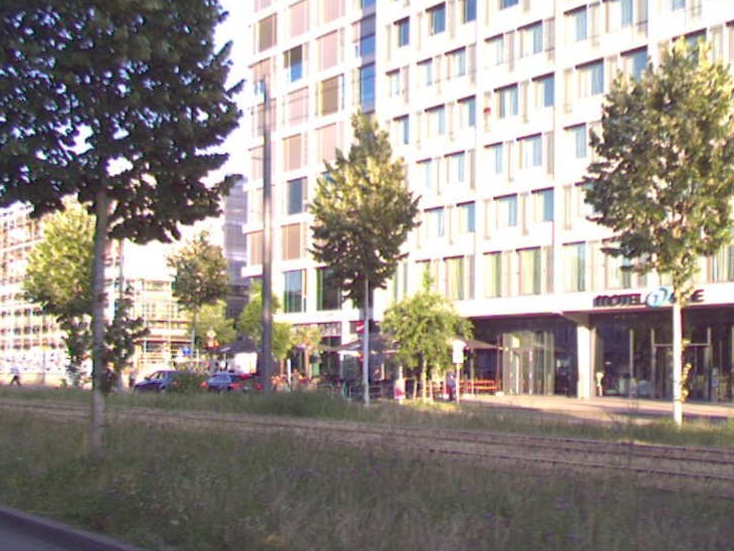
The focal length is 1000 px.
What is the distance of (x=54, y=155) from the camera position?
468 inches

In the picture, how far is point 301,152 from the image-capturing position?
71.8 metres

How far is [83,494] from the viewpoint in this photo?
32.5 ft

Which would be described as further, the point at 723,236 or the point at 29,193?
the point at 723,236

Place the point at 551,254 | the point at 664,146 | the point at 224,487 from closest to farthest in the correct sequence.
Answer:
the point at 224,487
the point at 664,146
the point at 551,254

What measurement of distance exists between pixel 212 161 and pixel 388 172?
46.3 ft

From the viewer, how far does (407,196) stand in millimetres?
26552

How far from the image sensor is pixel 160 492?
9.57 metres

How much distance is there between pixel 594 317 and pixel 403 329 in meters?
11.0

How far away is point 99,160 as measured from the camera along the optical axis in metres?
12.2

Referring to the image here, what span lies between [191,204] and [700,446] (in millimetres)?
8853

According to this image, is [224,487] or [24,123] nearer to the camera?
[224,487]

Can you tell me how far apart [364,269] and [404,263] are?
1678 millimetres

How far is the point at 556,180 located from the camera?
161ft

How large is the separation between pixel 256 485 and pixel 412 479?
1.45 m

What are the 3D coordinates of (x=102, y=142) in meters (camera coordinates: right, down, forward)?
(-2.89, -1.43, 11.71)

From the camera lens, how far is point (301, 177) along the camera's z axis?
71.2 m

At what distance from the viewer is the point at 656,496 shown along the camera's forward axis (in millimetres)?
8404

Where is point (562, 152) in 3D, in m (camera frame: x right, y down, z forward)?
(9.73, -5.91, 48.99)

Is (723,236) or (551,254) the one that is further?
(551,254)

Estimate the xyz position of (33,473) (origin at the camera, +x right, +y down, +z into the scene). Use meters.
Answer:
(-3.57, 2.10, 11.29)

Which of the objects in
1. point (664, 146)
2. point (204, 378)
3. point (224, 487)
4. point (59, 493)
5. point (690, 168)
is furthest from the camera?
point (204, 378)

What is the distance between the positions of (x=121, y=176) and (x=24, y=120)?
1.34 m
